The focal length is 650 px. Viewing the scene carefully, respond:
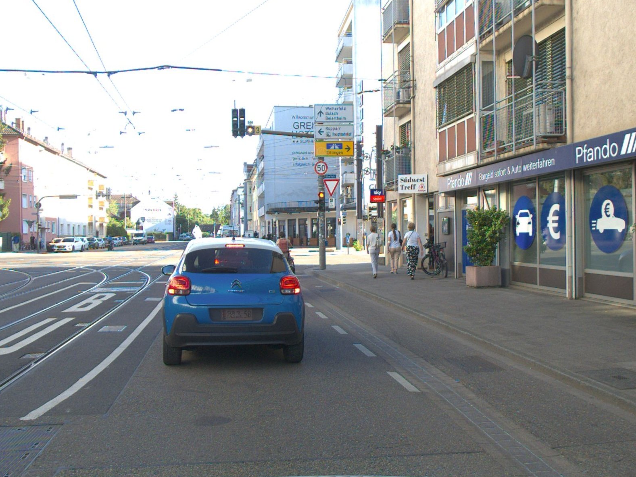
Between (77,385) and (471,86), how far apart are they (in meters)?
13.3

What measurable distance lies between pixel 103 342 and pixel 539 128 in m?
9.32

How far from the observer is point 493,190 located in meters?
17.3

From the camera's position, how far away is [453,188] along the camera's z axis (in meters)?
18.3

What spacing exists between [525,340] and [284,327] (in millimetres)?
3410

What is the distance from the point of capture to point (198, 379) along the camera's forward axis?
7.18 metres

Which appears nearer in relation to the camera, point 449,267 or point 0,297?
point 0,297

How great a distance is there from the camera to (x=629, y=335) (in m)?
8.58

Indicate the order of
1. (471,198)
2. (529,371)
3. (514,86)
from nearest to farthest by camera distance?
1. (529,371)
2. (514,86)
3. (471,198)

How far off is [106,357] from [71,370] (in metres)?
0.91

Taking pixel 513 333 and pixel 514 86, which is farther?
pixel 514 86

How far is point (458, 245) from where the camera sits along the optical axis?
19.3 meters

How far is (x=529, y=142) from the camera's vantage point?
551 inches

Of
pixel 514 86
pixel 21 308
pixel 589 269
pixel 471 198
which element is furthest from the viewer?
pixel 471 198

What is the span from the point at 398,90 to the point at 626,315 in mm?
14939

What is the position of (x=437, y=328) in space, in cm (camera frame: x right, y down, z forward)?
(196, 141, 1067)

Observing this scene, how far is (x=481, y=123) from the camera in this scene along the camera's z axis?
16.2m

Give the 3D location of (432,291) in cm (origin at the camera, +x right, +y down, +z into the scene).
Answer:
(271, 120, 1547)

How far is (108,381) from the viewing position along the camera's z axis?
6.82 m

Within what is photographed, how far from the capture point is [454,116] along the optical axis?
18.2m

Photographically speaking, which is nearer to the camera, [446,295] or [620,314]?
[620,314]

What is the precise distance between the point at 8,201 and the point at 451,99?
64314 millimetres

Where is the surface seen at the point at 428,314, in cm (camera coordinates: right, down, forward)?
(196, 130, 1163)
